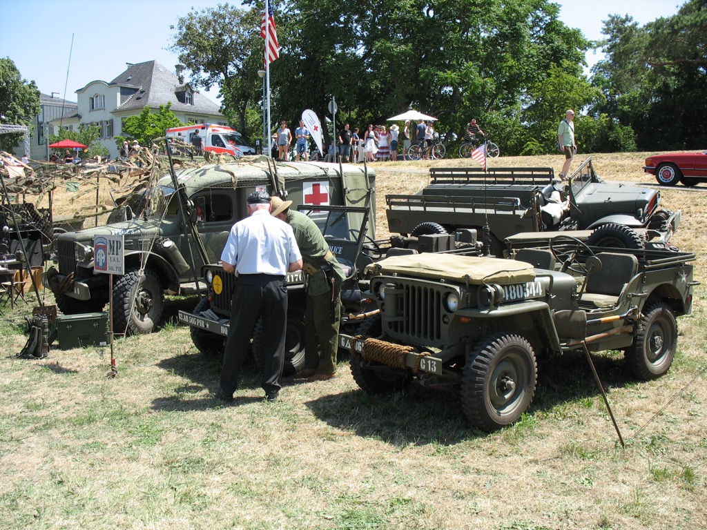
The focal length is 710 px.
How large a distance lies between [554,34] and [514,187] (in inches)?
1136

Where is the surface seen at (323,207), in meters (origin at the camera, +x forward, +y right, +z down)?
(8.24, -0.35, -0.67)

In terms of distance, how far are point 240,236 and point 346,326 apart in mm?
1870

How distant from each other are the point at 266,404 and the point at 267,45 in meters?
14.5

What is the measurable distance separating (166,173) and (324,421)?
5.31 meters

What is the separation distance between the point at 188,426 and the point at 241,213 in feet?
15.1

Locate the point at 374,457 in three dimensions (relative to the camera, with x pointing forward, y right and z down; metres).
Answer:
(4.79, 0.14, 1.31)

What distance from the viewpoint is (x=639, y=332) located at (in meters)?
6.30

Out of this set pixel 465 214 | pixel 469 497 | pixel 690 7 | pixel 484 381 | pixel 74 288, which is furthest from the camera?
pixel 690 7

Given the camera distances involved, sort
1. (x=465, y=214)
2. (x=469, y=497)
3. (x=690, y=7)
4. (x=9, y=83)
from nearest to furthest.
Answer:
(x=469, y=497), (x=465, y=214), (x=690, y=7), (x=9, y=83)

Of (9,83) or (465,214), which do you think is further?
(9,83)

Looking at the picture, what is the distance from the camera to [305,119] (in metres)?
15.6

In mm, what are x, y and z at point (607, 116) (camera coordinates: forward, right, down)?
(36969, 13285, -7754)

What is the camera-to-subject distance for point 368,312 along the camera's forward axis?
674 cm

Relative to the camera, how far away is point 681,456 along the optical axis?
484 centimetres

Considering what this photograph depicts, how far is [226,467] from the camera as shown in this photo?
460 cm

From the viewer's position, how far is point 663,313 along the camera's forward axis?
21.5ft

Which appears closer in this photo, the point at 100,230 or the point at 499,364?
the point at 499,364

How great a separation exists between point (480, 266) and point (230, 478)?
2.32 m

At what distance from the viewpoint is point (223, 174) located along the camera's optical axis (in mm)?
9391

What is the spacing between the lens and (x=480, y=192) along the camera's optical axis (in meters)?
12.3

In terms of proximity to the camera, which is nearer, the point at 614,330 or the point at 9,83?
the point at 614,330

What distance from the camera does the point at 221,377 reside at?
5867 mm
